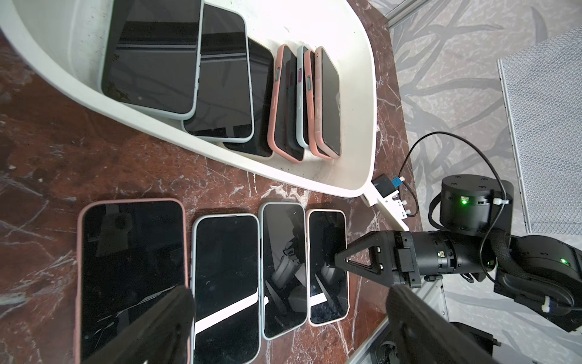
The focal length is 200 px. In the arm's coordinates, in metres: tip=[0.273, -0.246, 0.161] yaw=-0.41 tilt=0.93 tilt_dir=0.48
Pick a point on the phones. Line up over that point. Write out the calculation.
Phones: pixel (225, 267)
Where the gripper would land: (198, 260)
Error right in the picture ≈ 0.028 m
Error up in the picture ≈ -0.010 m
Picture right, in the arm's axes = (cos(yaw), sin(yaw)) = (cos(-0.41), sin(-0.41)) = (0.917, -0.399)
Picture up, in the arm's axes = (-sin(yaw), cos(yaw)) = (0.399, 0.917)
Move = error right × picture right + error up × picture up = 0.028 × (0.917, -0.399) + (-0.010) × (0.399, 0.917) = (0.022, -0.020) m
Target = tip + move = (0.273, -0.246) + (0.022, -0.020) = (0.295, -0.266) m
Length of the move = √(0.022² + (-0.020)²) = 0.030 m
Lined up before moving (within 0.02 m)? 0.030 ≥ 0.02, so no
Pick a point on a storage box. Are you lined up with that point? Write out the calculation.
Storage box: pixel (346, 176)
Where the gripper would land: (198, 260)
Error right in the picture ≈ 0.195 m
Error up in the picture ≈ 0.100 m
Picture right, in the arm's axes = (cos(yaw), sin(yaw)) = (cos(-0.41), sin(-0.41)) = (0.917, -0.399)
Picture up, in the arm's axes = (-sin(yaw), cos(yaw)) = (0.399, 0.917)
Move = error right × picture right + error up × picture up = 0.195 × (0.917, -0.399) + 0.100 × (0.399, 0.917) = (0.219, 0.014) m
Target = tip + move = (0.273, -0.246) + (0.219, 0.014) = (0.492, -0.232) m
Length of the move = √(0.219² + 0.014²) = 0.219 m
Lined up (within 0.02 m)? 0.219 ≥ 0.02, so no
